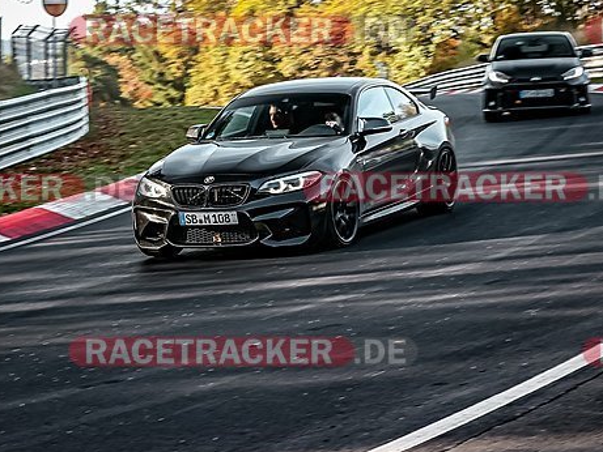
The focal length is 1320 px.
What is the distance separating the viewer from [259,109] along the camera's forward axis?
1308 cm

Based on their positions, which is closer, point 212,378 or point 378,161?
point 212,378

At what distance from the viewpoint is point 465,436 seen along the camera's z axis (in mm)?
6372

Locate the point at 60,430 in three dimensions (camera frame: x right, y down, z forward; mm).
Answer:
(-1263, 1075, 6908)

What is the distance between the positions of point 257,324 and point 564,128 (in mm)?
13642

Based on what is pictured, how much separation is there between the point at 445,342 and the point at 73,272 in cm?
478

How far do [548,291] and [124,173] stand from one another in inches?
435

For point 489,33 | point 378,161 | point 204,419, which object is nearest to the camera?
point 204,419

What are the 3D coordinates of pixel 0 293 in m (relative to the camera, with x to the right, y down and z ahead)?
(-2.58, 0.58, 11.28)

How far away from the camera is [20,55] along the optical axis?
27.5 metres

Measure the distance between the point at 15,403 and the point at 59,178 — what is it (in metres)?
12.2

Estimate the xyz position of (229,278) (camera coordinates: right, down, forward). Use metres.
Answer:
(-0.60, 0.44, 11.06)

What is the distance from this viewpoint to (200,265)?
11815 millimetres

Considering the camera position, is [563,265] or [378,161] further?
[378,161]

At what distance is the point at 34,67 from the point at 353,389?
23304mm

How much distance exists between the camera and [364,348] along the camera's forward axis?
835 centimetres

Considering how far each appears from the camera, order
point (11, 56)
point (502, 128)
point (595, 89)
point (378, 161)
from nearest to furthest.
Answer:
1. point (378, 161)
2. point (502, 128)
3. point (11, 56)
4. point (595, 89)

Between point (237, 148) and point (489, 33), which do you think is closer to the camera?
point (237, 148)

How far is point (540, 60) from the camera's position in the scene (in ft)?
80.2

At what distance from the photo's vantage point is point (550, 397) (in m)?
7.00

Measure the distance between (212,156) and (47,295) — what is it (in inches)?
84.7

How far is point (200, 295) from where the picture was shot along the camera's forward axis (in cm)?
1041

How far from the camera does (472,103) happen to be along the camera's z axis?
30.9 meters
